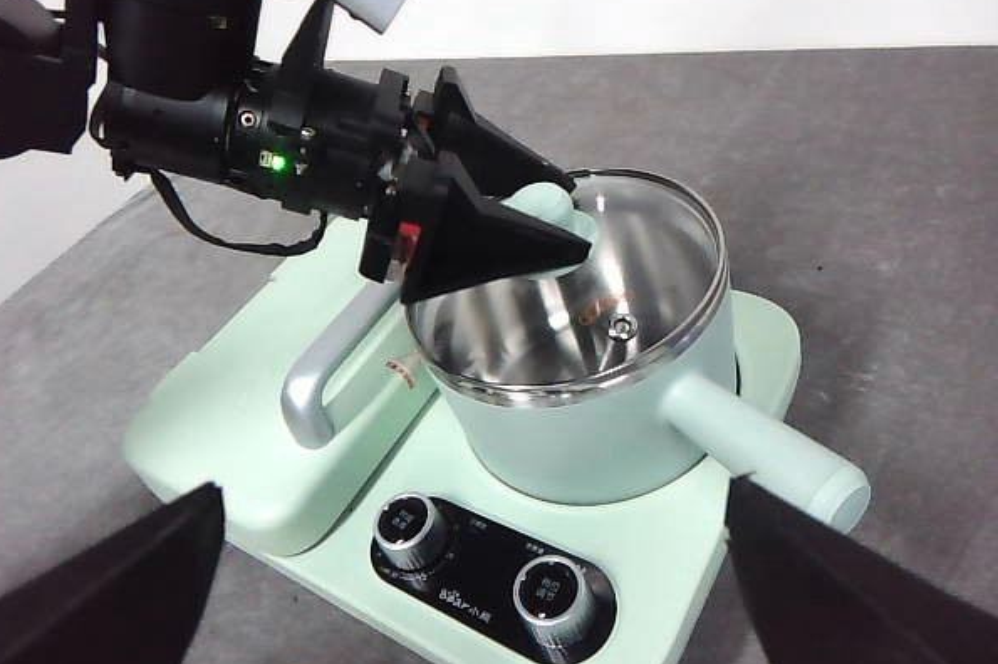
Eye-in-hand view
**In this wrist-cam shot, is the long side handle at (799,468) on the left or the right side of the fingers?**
right

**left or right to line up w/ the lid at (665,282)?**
right

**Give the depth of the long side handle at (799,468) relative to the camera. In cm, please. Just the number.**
28.0

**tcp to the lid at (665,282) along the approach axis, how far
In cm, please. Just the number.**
24.8

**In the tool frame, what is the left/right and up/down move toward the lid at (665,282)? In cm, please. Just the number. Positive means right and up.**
9.3, -4.3

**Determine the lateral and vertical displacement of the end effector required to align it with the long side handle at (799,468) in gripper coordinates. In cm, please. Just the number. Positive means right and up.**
11.9, -7.9

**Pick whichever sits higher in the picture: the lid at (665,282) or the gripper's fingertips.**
the lid at (665,282)

